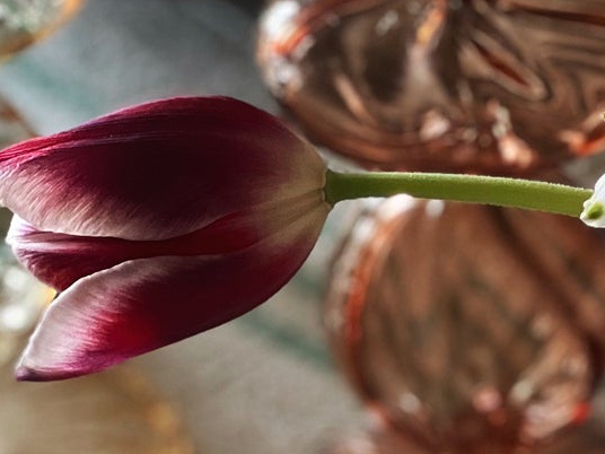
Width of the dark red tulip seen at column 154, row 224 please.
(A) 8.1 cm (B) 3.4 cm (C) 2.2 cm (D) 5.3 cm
(D)
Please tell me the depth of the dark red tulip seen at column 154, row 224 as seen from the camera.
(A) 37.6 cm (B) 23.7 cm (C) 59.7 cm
(C)
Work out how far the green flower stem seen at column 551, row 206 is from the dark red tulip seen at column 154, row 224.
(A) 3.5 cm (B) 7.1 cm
(B)
